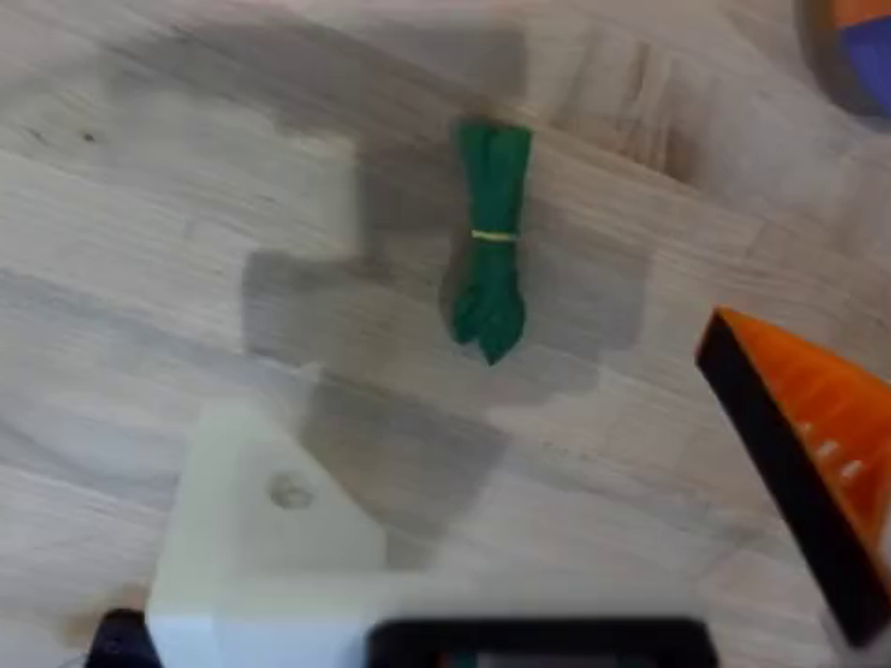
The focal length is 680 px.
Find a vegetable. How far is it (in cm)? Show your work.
Position in the image: (489, 260)
Edges: (486, 360), (493, 121)
Span in the image = sqrt((493 - 486)^2 + (360 - 121)^2) = 239 px
Real span: about 10.6 cm
Distance = focal length * real span / span in the image = 680 * 10.6 / 239 = 30.2 cm
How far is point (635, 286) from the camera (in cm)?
31.8
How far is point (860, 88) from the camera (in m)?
0.293
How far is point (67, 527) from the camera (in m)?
0.310
